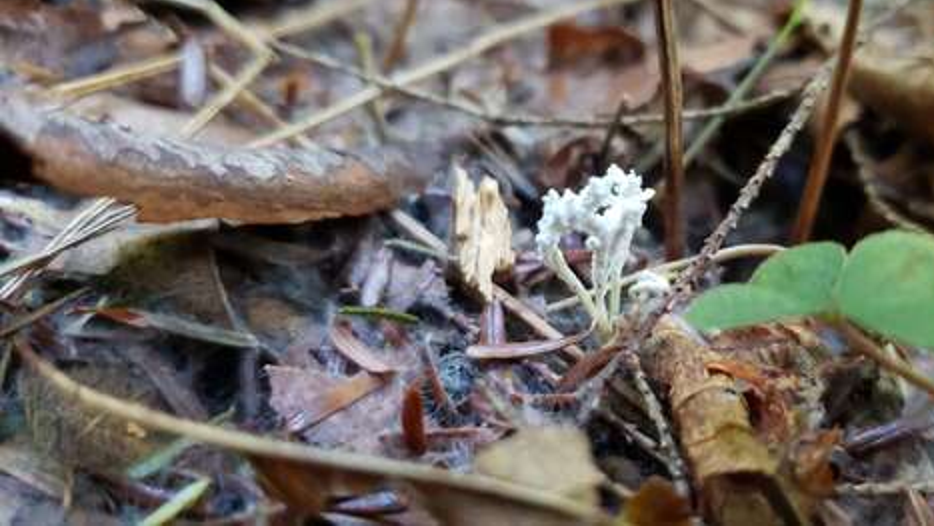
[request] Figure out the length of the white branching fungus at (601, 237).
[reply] About 1.9 centimetres, I think.
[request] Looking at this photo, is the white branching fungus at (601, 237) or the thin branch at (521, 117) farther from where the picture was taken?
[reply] The thin branch, I'd say.
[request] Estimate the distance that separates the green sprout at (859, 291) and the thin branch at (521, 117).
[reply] The distance is about 8.1 centimetres.
